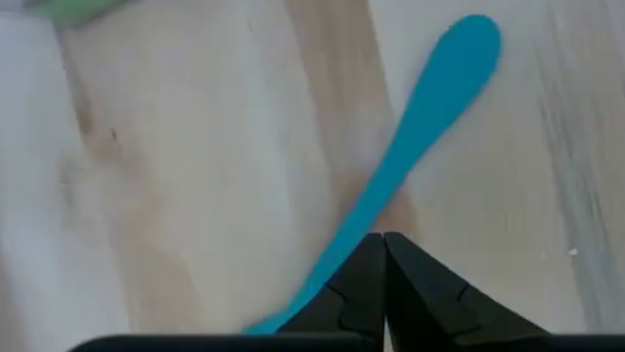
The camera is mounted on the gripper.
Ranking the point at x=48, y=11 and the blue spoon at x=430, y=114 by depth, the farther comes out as the point at x=48, y=11.
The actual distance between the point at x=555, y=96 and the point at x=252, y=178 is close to 104 mm.
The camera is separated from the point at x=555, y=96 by 114 mm.
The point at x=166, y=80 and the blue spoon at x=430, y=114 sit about 101 mm from each other.
